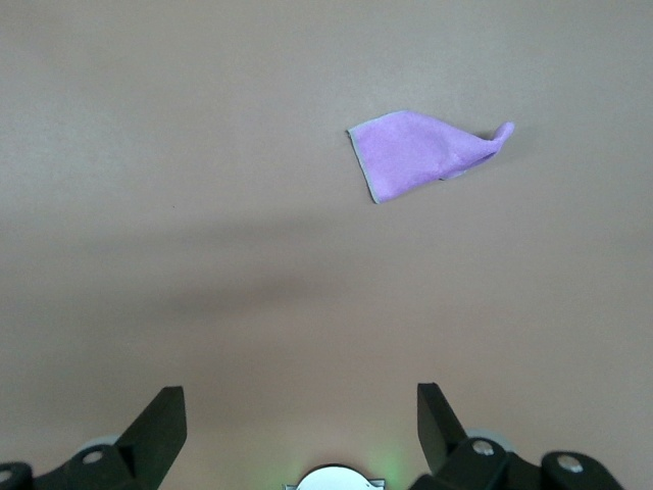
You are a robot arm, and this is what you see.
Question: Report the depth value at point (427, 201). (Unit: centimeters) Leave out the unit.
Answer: 60.8

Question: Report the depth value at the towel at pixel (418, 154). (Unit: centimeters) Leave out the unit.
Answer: 58.3

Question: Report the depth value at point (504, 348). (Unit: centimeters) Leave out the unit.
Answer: 65.7

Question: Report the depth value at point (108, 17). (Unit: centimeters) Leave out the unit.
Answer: 55.3

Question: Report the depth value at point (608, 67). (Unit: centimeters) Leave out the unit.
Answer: 56.2

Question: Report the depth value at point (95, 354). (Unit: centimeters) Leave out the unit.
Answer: 66.5

